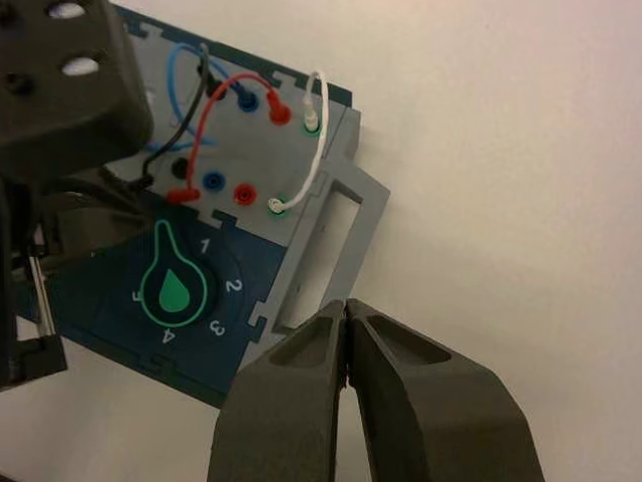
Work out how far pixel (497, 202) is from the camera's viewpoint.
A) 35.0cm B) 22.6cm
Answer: A
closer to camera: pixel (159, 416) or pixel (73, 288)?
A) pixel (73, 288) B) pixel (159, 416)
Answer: A
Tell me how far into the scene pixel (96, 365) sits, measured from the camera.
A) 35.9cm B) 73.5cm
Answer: A
